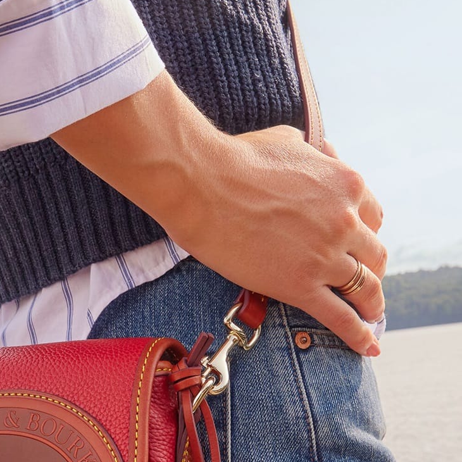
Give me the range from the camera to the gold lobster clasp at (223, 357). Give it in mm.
538
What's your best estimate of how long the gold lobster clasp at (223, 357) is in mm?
60
